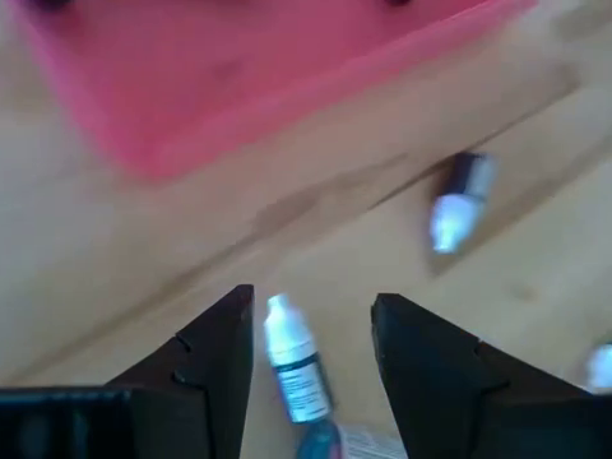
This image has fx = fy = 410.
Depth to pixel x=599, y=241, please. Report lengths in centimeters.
24.3 centimeters
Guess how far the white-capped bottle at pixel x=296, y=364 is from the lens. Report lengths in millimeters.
155 millimeters
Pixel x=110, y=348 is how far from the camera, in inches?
5.8 inches
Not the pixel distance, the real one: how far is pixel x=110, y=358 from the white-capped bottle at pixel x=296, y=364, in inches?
2.7 inches
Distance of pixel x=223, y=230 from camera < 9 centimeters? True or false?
False
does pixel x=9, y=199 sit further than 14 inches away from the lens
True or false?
False
